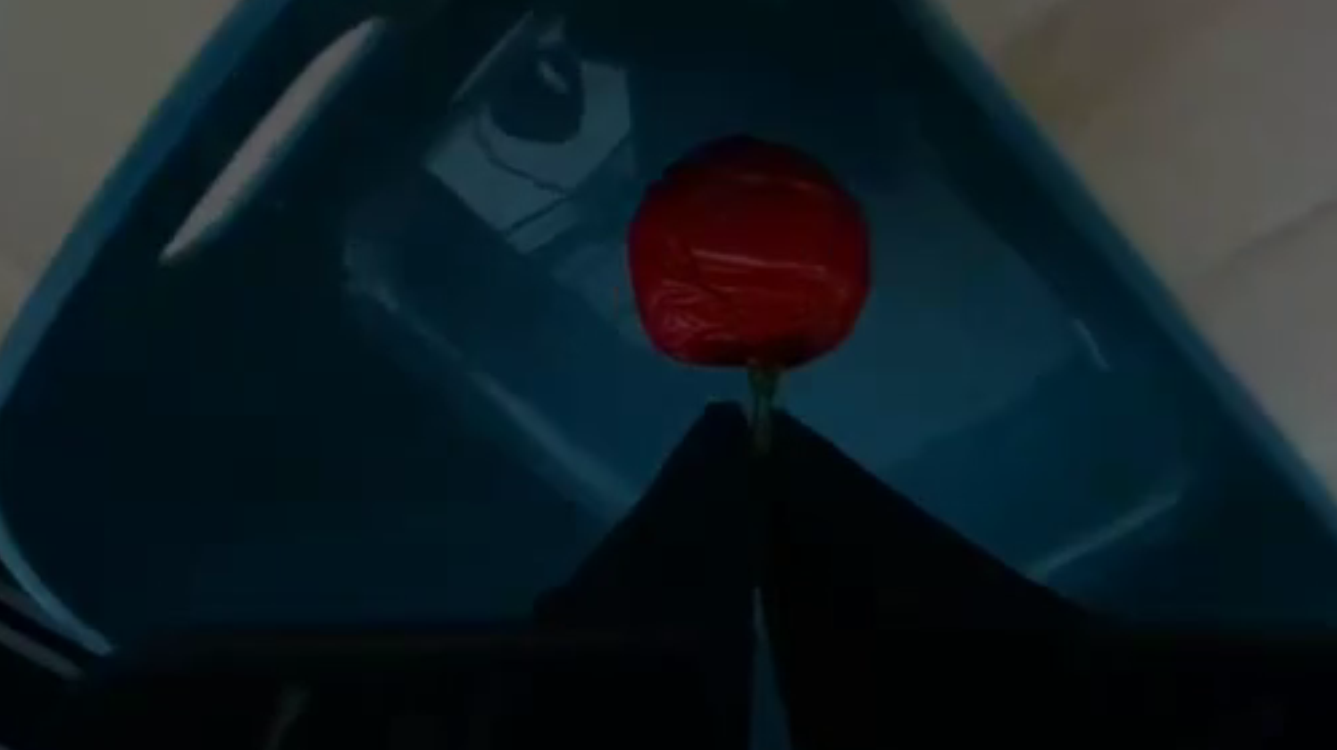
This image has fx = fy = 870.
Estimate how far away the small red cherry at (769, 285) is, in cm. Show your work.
True span ≈ 2.6 cm
Edges: (658, 181), (835, 348)
Span in pixels = √((835 − 658)² + (348 − 181)²) = 243 px
Distance from the camera = focal length × true span ÷ span in pixels = 870 × 2.6 ÷ 243 = 9.3 cm
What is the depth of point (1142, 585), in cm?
14.3
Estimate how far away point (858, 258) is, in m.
0.092
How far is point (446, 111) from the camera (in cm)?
11.8
